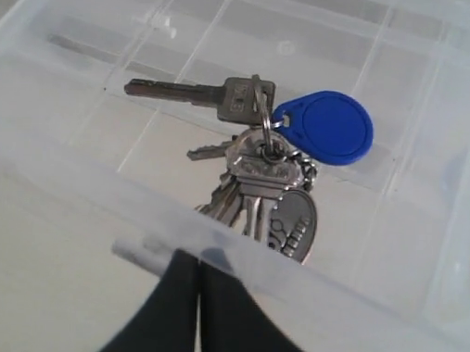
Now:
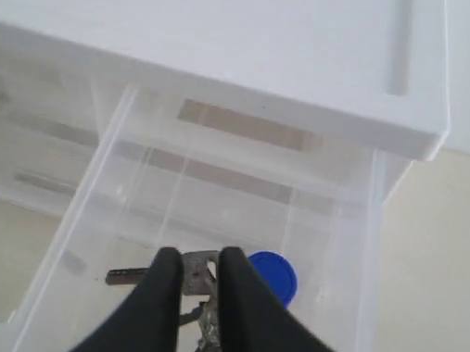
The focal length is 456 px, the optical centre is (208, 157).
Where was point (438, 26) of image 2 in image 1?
out of view
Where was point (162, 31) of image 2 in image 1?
out of view
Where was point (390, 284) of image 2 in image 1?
[467, 179]
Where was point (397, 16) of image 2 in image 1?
out of view
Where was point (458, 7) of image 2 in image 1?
out of view
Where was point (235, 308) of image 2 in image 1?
on the gripper
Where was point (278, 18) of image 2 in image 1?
out of view
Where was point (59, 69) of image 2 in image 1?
out of view
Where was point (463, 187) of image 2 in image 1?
out of view
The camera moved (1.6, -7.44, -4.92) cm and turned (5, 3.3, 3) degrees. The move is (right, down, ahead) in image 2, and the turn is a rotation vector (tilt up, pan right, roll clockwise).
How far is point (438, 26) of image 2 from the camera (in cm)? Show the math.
Match in image 1: out of view, so can't triangulate
Depth ≈ 25.4 cm
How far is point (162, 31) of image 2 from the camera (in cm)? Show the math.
Match in image 1: out of view, so can't triangulate
Depth ≈ 24.1 cm
